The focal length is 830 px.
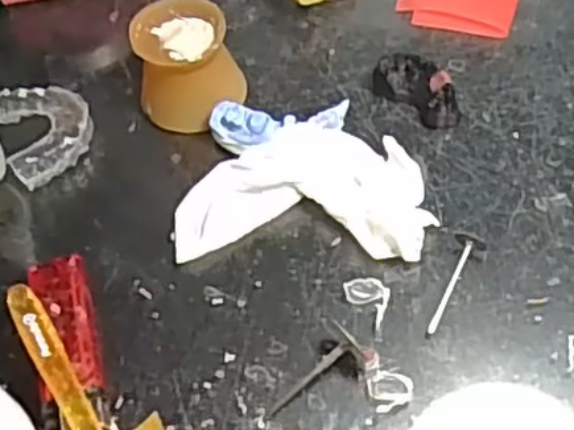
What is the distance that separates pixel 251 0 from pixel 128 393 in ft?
0.751

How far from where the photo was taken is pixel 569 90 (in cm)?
40.8

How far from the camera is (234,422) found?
331 mm

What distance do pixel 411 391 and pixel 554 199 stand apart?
11.7 cm

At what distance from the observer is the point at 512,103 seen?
0.408 metres

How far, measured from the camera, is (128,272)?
37.1 cm

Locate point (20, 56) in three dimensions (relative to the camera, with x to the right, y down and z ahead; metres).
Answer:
(-0.145, -0.087, 0.467)

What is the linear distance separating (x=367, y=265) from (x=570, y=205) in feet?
0.325

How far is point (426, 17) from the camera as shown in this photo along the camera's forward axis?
44.0cm

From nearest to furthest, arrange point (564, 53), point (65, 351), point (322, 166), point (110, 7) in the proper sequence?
point (65, 351)
point (322, 166)
point (564, 53)
point (110, 7)

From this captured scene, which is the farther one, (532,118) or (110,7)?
(110,7)

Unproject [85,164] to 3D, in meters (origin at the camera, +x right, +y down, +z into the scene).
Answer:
(-0.098, -0.025, 0.416)

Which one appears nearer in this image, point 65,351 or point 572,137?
point 65,351

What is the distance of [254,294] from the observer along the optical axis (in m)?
0.363

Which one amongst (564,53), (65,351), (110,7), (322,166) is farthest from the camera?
(110,7)

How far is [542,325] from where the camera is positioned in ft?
1.119

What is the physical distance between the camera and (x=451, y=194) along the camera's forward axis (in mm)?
382

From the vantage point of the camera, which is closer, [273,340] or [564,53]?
[273,340]

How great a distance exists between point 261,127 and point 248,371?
0.115 meters

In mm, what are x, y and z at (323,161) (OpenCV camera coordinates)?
(17, -25, 382)

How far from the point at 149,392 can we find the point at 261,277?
0.066 metres

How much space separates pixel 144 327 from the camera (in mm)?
357
